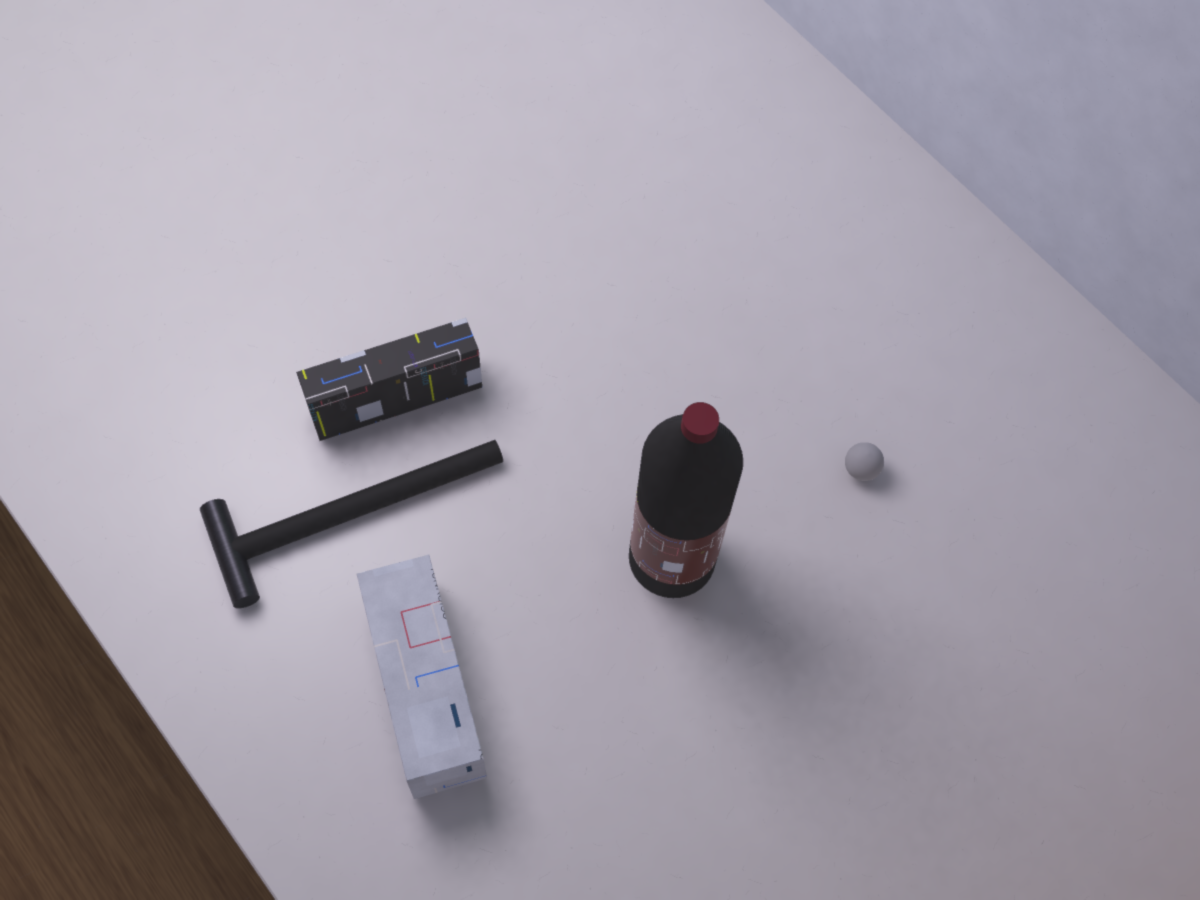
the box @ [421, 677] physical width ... 0.07 m
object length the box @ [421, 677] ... 0.21 m
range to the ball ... 1.46 m
